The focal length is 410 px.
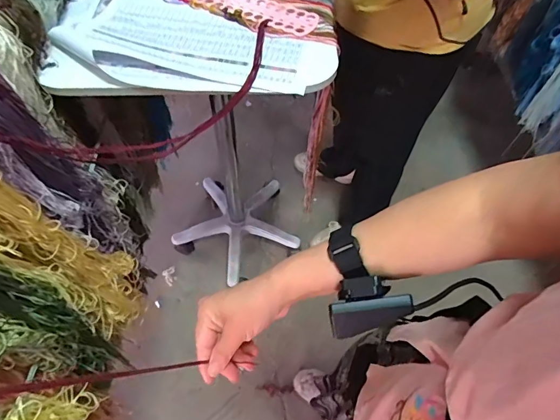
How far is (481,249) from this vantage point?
0.319 metres

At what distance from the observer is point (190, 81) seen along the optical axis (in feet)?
1.653

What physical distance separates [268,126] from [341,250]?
129.1 centimetres

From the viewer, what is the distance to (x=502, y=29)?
1.172 meters

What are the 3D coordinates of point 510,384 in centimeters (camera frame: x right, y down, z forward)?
(12.6, 9.5, 22.3)

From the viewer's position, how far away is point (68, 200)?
0.523 m

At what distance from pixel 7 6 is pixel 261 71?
0.278m

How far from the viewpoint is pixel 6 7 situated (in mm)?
445

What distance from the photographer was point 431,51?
78.8 centimetres

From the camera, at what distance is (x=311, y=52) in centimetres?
53.1

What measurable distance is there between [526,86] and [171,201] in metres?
1.161

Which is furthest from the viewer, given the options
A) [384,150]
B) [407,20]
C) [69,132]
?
[384,150]

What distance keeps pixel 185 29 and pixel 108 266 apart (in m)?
0.345

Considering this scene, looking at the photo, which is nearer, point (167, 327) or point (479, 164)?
point (167, 327)

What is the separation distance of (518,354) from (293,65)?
40.8 centimetres

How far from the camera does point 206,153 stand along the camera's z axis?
1333 mm

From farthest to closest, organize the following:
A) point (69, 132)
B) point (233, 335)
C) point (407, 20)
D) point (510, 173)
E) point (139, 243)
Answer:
1. point (139, 243)
2. point (407, 20)
3. point (69, 132)
4. point (233, 335)
5. point (510, 173)

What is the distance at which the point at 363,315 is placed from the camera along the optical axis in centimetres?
34.6

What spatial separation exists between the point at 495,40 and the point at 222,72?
106.4 cm

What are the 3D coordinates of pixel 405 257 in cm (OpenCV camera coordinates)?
(10.5, 4.0, 34.3)

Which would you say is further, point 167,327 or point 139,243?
point 167,327

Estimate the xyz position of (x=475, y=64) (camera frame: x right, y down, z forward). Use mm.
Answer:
(772, -573, 1597)

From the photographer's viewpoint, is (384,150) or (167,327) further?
(167,327)
